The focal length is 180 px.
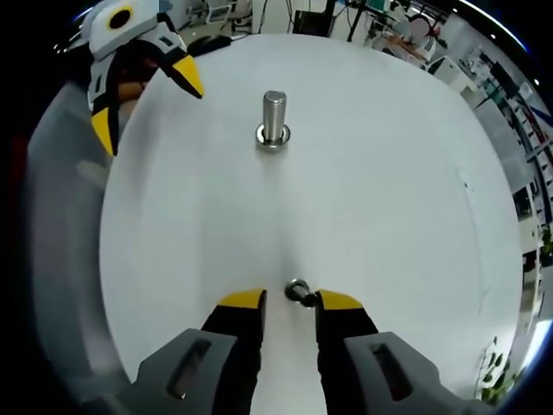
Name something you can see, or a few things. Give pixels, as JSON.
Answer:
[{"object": "small bolt", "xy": [298, 292]}]

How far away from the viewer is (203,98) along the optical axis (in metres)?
0.213

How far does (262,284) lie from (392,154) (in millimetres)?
225

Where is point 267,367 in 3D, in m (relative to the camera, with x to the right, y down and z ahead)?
(-0.014, 0.145, 0.126)

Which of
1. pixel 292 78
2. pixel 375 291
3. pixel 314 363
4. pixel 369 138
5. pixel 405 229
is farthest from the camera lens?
pixel 292 78

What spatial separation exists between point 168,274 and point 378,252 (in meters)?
0.208

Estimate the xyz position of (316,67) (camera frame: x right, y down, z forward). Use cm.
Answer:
(6.2, -26.4, 25.6)

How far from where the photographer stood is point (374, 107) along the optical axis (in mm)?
234

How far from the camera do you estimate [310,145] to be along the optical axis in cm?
19.6

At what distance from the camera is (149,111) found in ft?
0.669

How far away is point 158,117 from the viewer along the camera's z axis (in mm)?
200

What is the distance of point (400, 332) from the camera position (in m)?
0.141

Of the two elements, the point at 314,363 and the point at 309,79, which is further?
the point at 309,79

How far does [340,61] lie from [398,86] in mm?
144

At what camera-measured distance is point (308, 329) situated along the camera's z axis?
0.141 meters

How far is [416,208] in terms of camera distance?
0.186 meters

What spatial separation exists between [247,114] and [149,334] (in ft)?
0.921

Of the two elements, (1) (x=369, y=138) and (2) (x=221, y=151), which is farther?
(1) (x=369, y=138)
